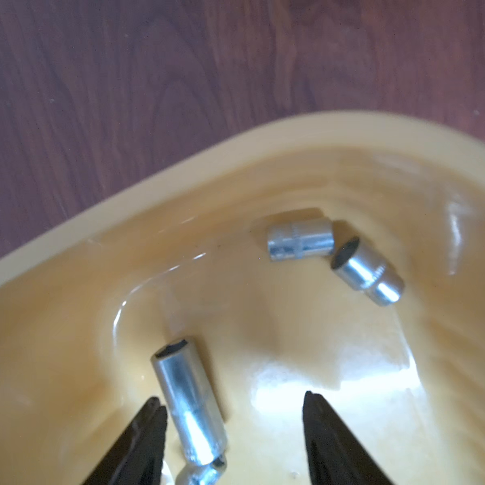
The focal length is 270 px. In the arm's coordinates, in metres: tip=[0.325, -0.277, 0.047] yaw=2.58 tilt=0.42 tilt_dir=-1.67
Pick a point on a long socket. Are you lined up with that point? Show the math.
Long socket: at (189, 407)
Spot straight below the gripper: (252, 354)
Offset right in the picture ≈ -0.026 m
Offset up in the picture ≈ -0.020 m
Picture right, in the arm's axes = (cos(yaw), sin(yaw)) = (cos(2.58), sin(2.58)) = (-0.846, 0.533)
Picture up, in the arm's axes = (-sin(yaw), cos(yaw)) = (-0.533, -0.846)
Move = offset right × picture right + offset up × picture up = -0.026 × (-0.846, 0.533) + (-0.020) × (-0.533, -0.846) = (0.033, 0.003) m
New position = tip + move = (0.325, -0.277) + (0.033, 0.003) = (0.358, -0.274) m
Length of the move = √(0.033² + 0.003²) = 0.033 m
Lined up (within 0.02 m)? 0.033 ≥ 0.02, so no
